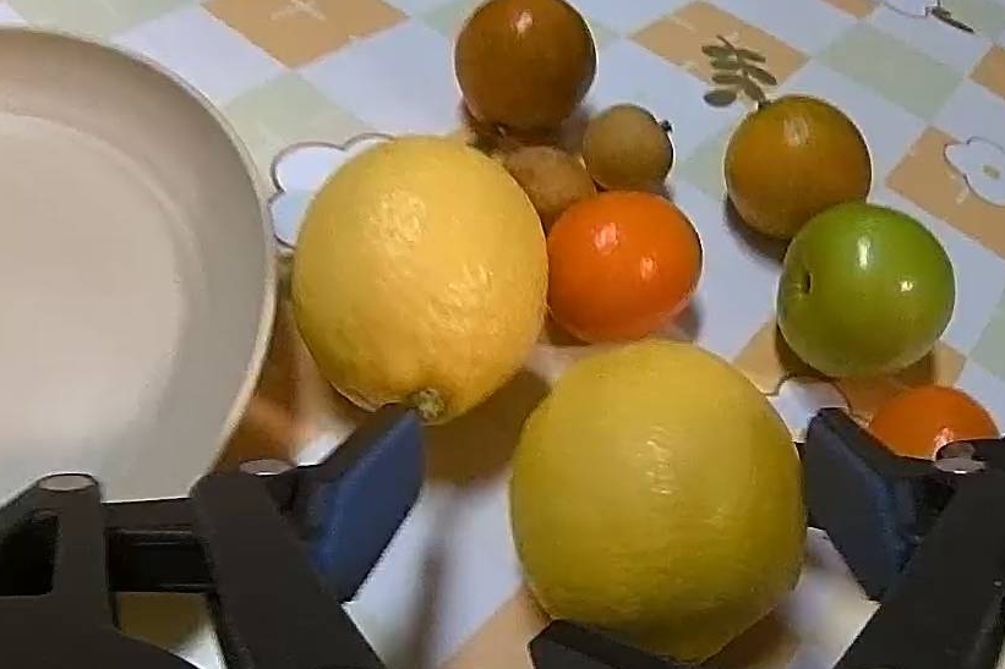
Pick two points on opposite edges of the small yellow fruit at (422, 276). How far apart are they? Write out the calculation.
Actual span ~ 5.3 cm
Endpoints: (295, 252), (545, 300)
Apparent span = sqrt((545 - 295)**2 + (300 - 252)**2) = 255 px
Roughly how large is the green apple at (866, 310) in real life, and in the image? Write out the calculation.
Actual span ~ 4.4 cm
Endpoints: (866, 202), (866, 376)
Apparent span = 376 - 202 = 174 px
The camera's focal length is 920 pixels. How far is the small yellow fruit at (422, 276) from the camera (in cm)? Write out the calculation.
Depth = focal length * actual span / apparent span = 920 * 5.3 / 255 = 19.1 cm
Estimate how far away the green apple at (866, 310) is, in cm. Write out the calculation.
Depth = focal length * actual span / apparent span = 920 * 4.4 / 174 = 23.3 cm
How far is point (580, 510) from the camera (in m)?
0.153
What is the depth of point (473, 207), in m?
0.188
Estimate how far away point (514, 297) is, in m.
0.187
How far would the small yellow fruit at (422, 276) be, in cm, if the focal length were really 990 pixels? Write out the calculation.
Depth = focal length * actual span / apparent span = 990 * 5.3 / 255 = 20.6 cm
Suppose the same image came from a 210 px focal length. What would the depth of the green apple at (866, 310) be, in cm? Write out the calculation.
Depth = focal length * actual span / apparent span = 210 * 4.4 / 174 = 5.3 cm
